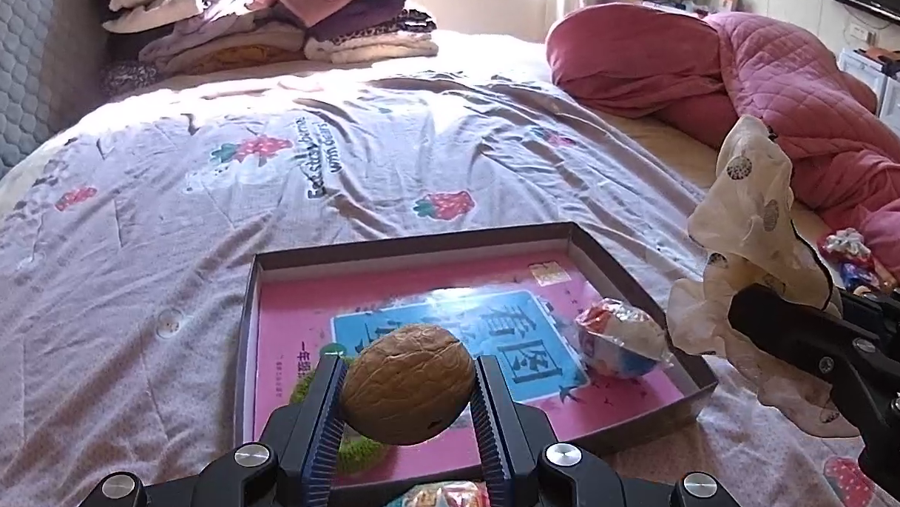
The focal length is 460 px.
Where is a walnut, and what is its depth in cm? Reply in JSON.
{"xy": [407, 381], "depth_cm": 10.0}
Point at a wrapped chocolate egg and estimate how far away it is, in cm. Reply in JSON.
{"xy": [625, 338], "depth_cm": 26.6}
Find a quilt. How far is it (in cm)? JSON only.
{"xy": [123, 262], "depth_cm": 39.1}
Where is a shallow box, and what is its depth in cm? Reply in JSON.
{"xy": [612, 282], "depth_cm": 37.2}
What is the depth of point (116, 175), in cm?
54.2
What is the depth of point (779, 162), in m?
0.100
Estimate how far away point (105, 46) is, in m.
1.006
